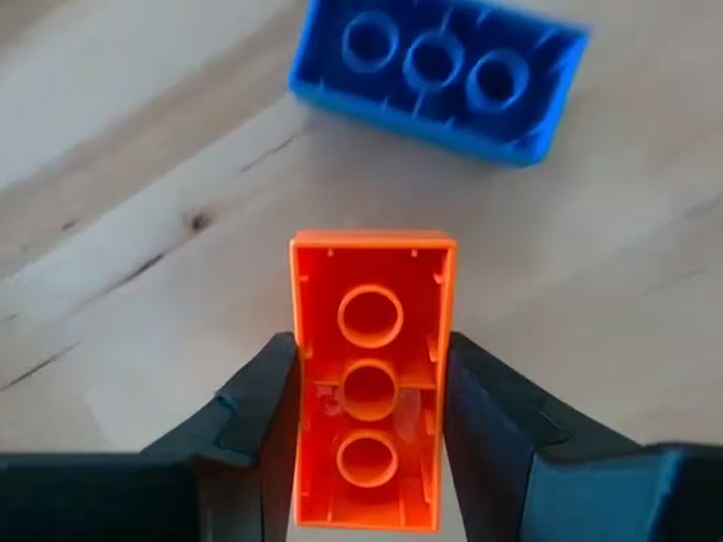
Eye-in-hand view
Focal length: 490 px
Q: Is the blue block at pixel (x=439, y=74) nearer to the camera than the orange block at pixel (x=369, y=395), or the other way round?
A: the orange block
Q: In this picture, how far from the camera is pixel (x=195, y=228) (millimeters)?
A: 140 mm
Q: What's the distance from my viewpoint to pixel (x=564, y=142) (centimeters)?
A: 13.9 cm
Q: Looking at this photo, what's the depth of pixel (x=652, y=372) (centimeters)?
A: 14.3 cm
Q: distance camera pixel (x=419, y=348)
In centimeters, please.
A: 9.9 cm
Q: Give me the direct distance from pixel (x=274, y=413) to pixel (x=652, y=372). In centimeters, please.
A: 12.0 cm
